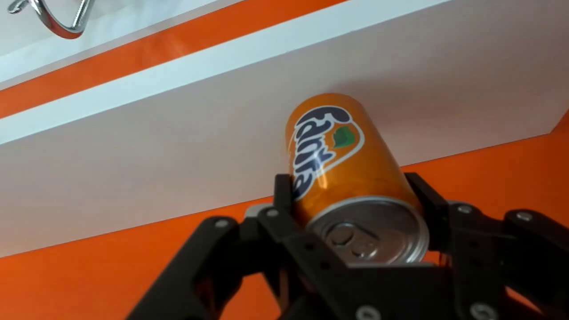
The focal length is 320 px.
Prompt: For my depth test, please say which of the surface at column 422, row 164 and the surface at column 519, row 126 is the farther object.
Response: the surface at column 422, row 164

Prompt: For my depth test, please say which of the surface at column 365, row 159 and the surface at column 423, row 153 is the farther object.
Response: the surface at column 423, row 153

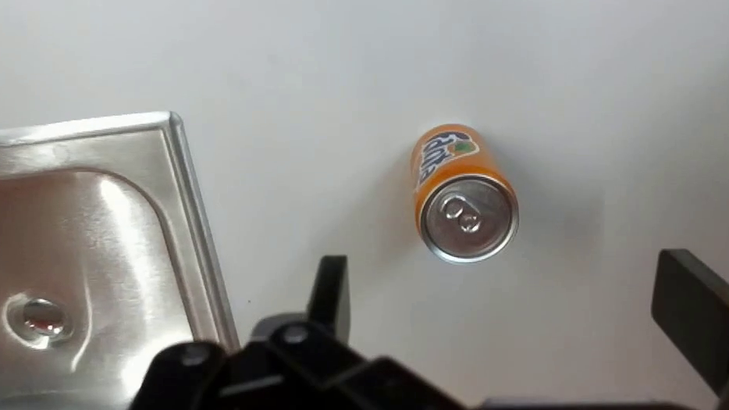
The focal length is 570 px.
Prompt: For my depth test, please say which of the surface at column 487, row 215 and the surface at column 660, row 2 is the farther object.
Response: the surface at column 660, row 2

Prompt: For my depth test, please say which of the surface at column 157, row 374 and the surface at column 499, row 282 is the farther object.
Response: the surface at column 499, row 282

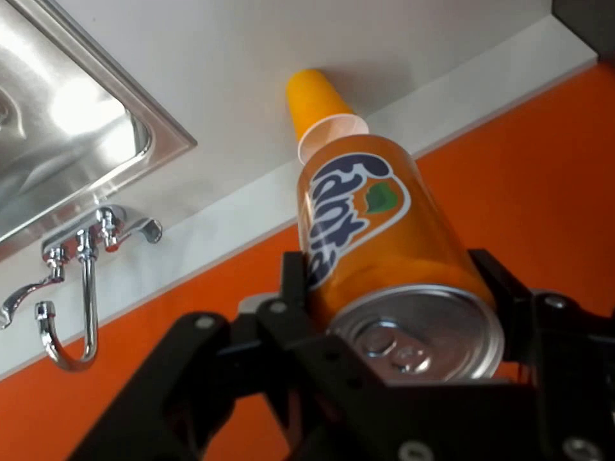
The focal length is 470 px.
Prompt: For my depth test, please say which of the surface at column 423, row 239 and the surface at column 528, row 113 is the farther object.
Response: the surface at column 528, row 113

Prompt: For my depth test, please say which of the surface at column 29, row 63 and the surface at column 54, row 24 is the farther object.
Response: the surface at column 29, row 63

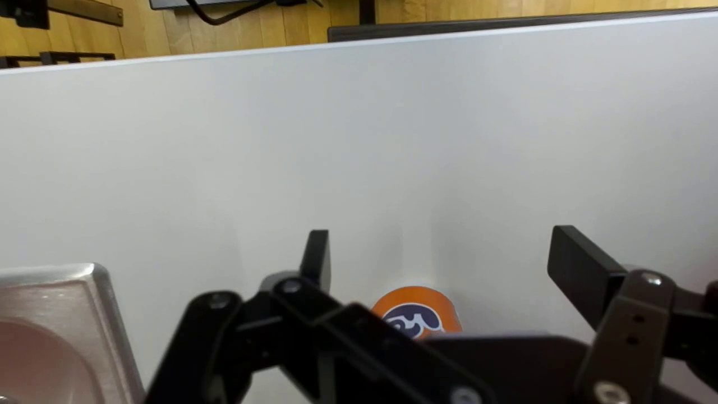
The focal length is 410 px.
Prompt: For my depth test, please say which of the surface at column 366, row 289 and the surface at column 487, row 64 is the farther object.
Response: the surface at column 366, row 289

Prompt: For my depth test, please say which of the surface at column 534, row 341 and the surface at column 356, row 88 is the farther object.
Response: the surface at column 356, row 88

